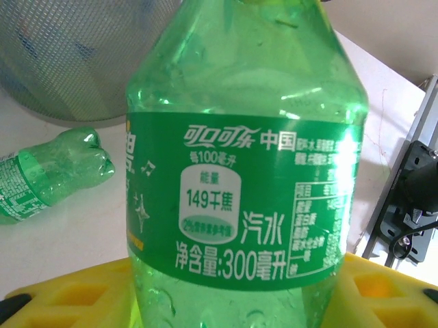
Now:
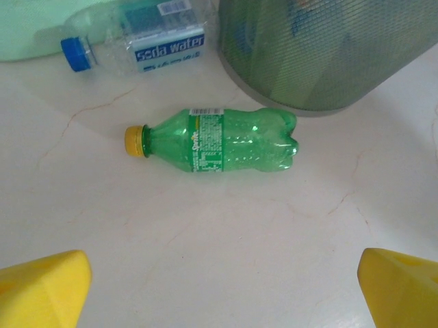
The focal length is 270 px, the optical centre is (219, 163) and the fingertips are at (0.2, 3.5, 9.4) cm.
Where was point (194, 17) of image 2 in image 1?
out of view
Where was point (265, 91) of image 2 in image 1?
[68, 116]
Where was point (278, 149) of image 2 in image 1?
[91, 161]
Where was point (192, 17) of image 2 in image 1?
out of view
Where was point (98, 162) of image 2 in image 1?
out of view
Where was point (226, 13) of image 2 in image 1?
out of view
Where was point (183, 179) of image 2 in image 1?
[19, 231]
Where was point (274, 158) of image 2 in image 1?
[90, 171]
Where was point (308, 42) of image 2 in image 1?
[55, 61]
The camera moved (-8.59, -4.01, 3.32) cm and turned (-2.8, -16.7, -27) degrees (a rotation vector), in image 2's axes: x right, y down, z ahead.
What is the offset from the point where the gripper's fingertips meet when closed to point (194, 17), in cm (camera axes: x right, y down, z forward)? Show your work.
In image 1: out of view, so can't triangulate
Estimated depth: about 27.6 cm
Right of the camera: about -2.5 cm
Down from the camera: about -15.1 cm
From the fingertips = (right, down, depth) - fingertips = (-2.5, -15.1, 27.6) - (0.2, 3.5, 9.4) = (-2.7, -18.6, 18.2) cm
Between the fingers? no
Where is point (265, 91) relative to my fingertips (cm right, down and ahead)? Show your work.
In image 1: (68, 116)
Lens distortion: small
Corrected for the turn = (68, 116) rotated by (2.8, 16.7, 27) degrees = (191, 66)
Shift in x = 191 - 265 = -74 px
Pixels from centre = 191 - 219 = -28 px
Depth = (focal length * move right - pixels from centre * move ahead) / shift = (270 * (-8.59) - (-28) * 3.32) / (-74) = (-2319.3 - (-92.96)) / (-74) = -2226.34 / (-74) = 30.1 cm
Right of the camera = (x - centre x) * depth / focal length = (265 - 219) * 30.1 / 270 = 5.1 cm
Down from the camera = (y - centre y) * depth / focal length = (91 - 163) * 30.1 / 270 = -8.0 cm
From the fingertips = (right, down, depth) - fingertips = (5.1, -8.0, 30.1) - (0.2, 3.5, 9.4) = (4.9, -11.5, 20.7) cm
Between the fingers? no
